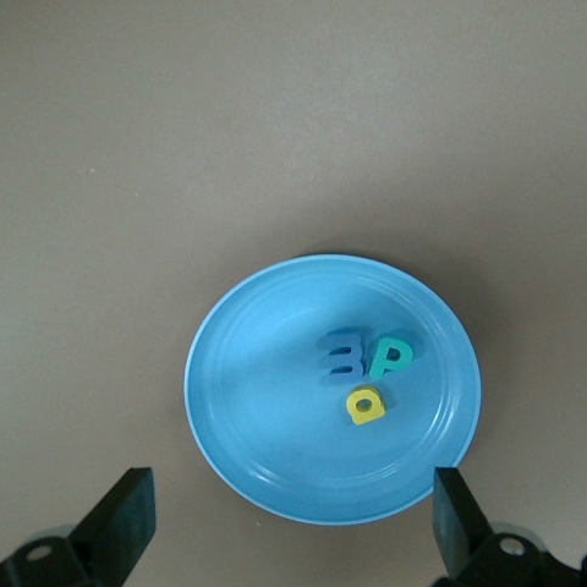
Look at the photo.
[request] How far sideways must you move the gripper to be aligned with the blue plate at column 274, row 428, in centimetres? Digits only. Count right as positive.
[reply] -2.7
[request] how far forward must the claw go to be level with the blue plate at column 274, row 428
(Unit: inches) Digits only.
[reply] 6.9
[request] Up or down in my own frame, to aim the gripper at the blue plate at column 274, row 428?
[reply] down
